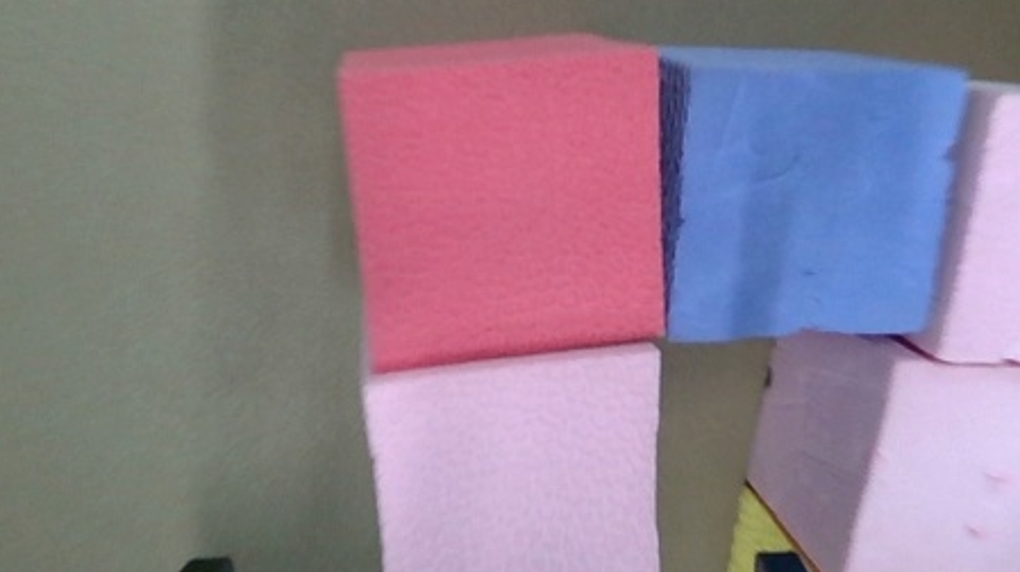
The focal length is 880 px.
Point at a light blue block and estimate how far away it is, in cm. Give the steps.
Location: (805, 160)
Endpoints: (664, 195), (948, 195)
Size in pixels = 948 - 664 = 284 px
Physical size ≈ 6.2 cm
Distance = focal length * physical size / size in pixels = 880 * 6.2 / 284 = 19.2 cm
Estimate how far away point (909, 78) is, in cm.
17.8
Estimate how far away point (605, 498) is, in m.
0.18
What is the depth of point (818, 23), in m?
0.23
